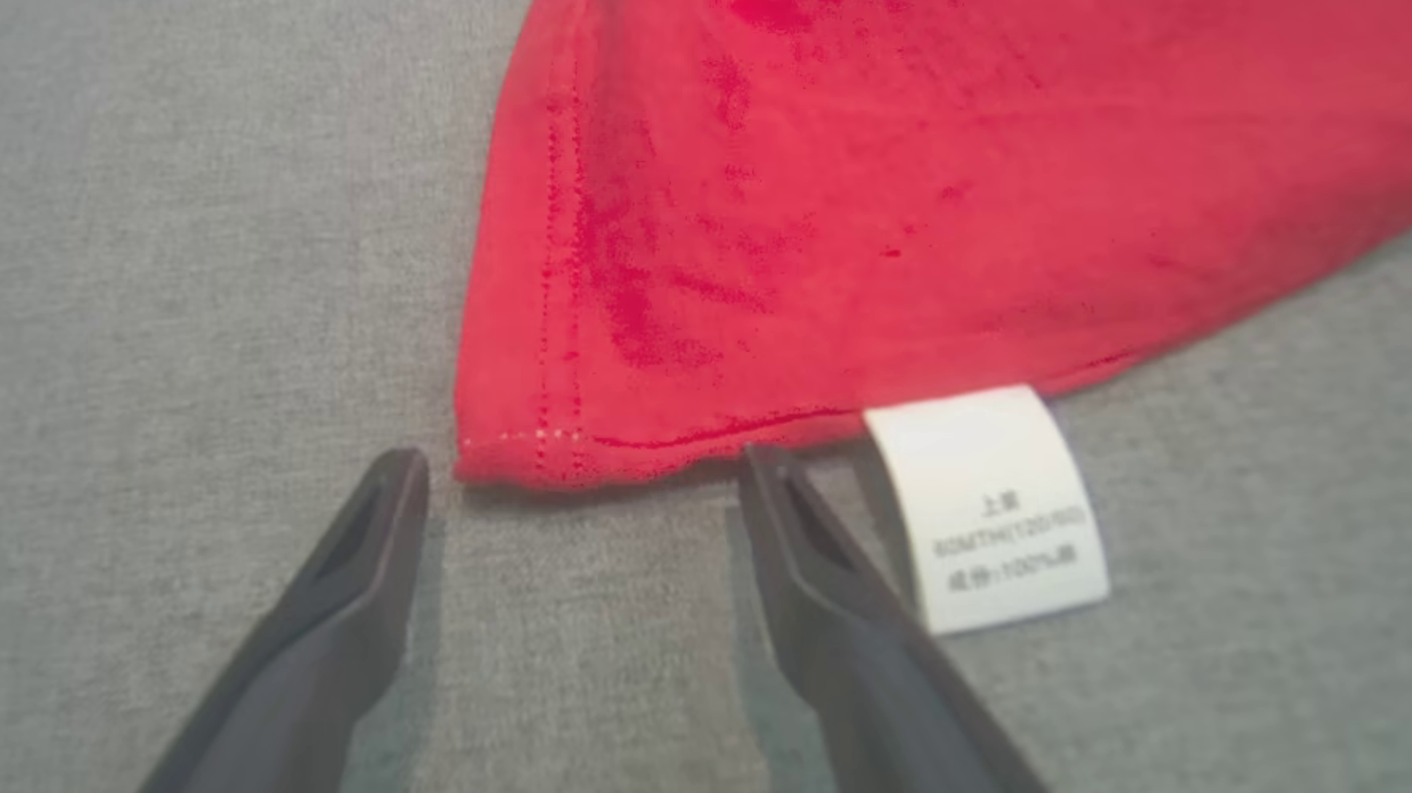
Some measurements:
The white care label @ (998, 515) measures 2.4 centimetres across.
